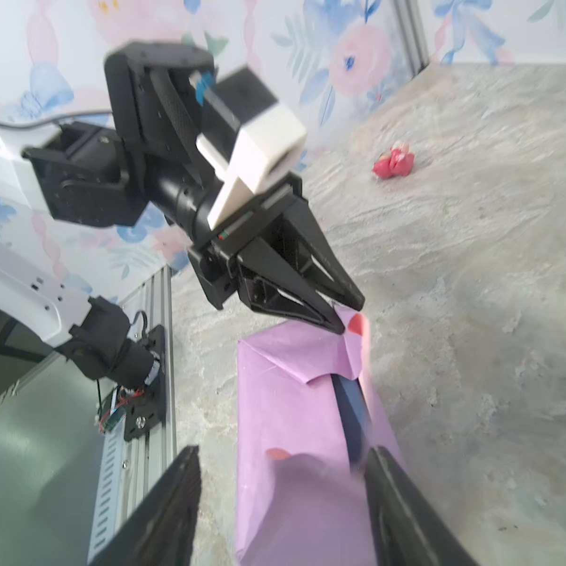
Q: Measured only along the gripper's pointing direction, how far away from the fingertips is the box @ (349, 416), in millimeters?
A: 62 mm.
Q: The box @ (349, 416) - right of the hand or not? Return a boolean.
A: True
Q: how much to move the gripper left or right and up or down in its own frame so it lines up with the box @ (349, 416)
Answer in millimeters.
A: 37 mm to the right, 52 mm down.
